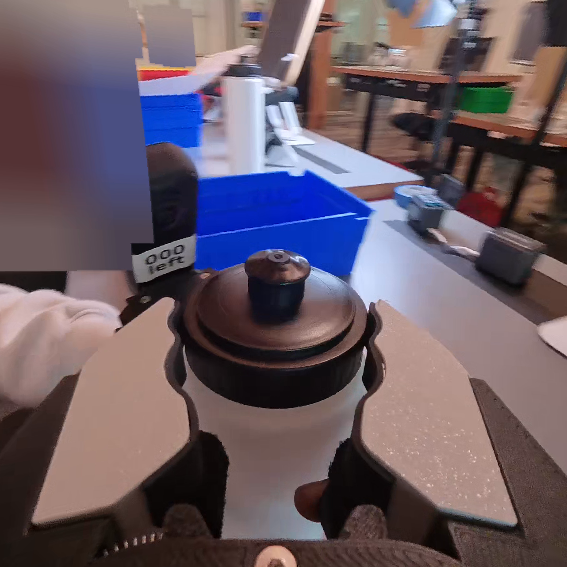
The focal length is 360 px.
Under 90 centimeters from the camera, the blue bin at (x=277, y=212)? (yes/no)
Yes.
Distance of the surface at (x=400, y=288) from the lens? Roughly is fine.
53 centimeters.
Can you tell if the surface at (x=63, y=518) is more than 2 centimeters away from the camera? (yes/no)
Yes.
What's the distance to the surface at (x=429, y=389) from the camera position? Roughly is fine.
8 centimeters.
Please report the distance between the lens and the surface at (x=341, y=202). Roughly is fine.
57 centimeters.
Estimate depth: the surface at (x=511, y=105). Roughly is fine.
200 centimeters.
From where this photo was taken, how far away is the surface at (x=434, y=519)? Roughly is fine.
6 centimeters.
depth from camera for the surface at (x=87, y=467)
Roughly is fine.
6 centimeters.
